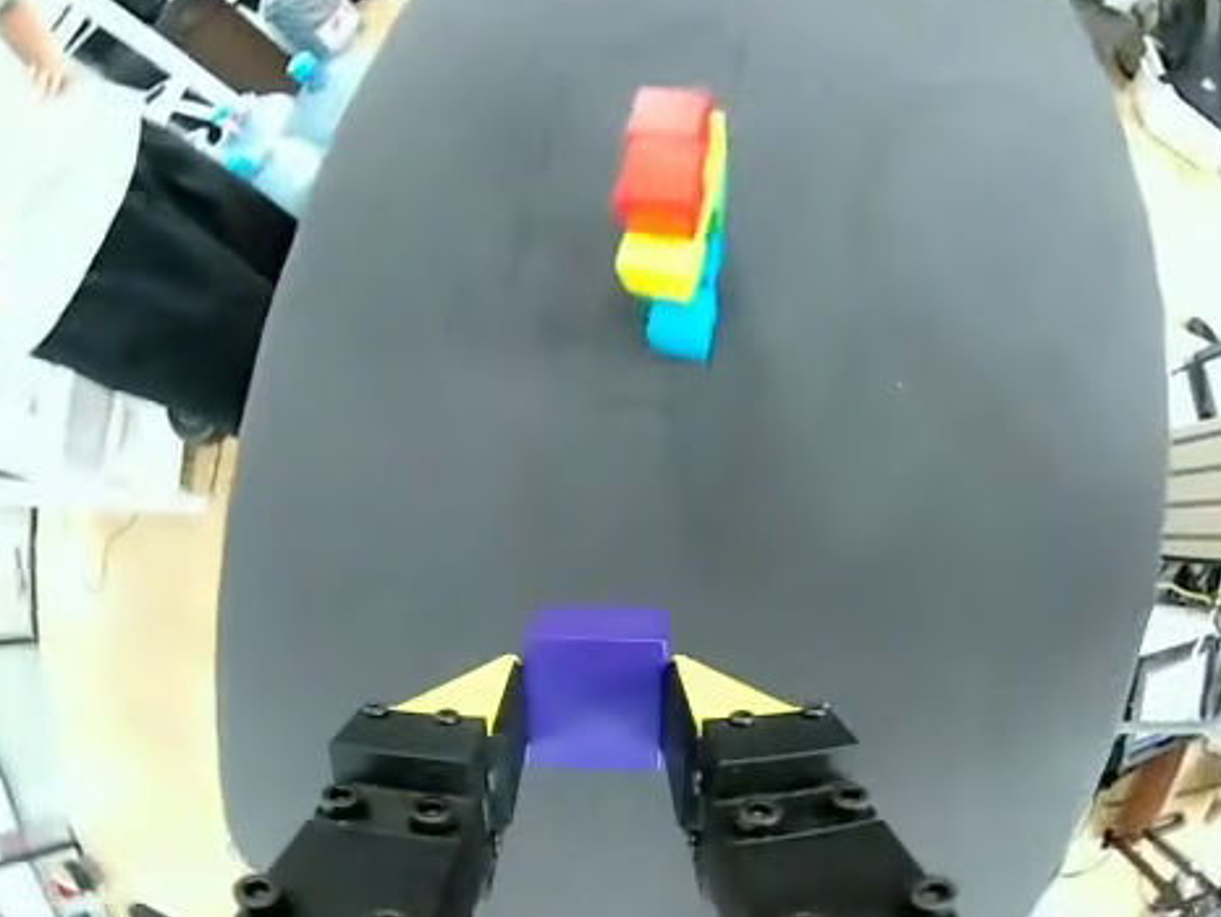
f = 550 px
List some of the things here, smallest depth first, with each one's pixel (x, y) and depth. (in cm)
1. yellow block: [711, 695], 8.7 cm
2. yellow block: [478, 692], 9.1 cm
3. red block: [658, 189], 19.1 cm
4. red block: [656, 111], 19.4 cm
5. yellow block: [658, 268], 21.9 cm
6. blue block: [677, 331], 27.4 cm
7. large clear water bottle: [326, 87], 92.1 cm

